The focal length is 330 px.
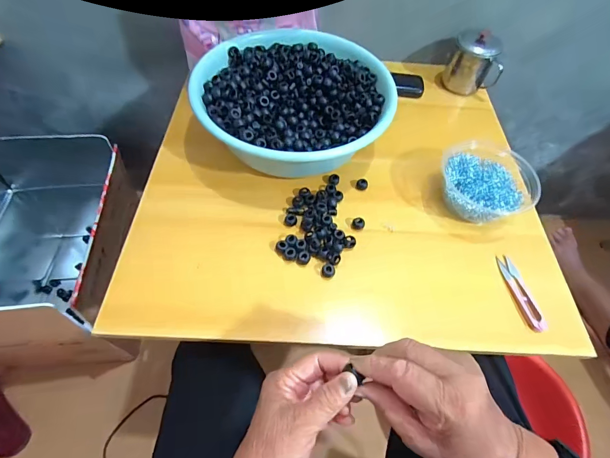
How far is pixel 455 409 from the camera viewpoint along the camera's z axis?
0.219 metres

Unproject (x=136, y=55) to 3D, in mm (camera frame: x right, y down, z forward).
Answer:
(-383, -394, 750)

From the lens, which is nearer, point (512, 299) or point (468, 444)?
point (468, 444)

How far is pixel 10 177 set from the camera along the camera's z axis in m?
0.828

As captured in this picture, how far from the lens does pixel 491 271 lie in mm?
454

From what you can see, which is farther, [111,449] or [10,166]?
[10,166]

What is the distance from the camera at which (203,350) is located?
47.2 cm

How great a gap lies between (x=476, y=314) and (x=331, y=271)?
0.203 metres

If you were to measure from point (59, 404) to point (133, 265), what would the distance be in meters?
0.631

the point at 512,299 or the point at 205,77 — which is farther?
the point at 205,77

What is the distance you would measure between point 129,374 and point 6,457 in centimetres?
26.8

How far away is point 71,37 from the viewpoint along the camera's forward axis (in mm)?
691

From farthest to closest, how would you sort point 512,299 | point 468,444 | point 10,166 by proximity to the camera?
point 10,166
point 512,299
point 468,444

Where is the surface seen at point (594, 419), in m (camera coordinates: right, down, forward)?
(0.744, 0.489, 0.851)

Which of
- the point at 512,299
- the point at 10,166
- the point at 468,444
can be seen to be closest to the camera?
the point at 468,444

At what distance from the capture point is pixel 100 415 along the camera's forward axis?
78.5 centimetres

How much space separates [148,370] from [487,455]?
817 millimetres

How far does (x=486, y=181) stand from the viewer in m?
0.479

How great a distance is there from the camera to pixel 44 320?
2.406 feet

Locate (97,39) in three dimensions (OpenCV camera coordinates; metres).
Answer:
(-0.439, -0.401, 0.700)

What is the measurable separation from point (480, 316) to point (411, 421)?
24.6cm

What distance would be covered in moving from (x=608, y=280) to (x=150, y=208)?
1379 mm

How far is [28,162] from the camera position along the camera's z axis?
0.878 m
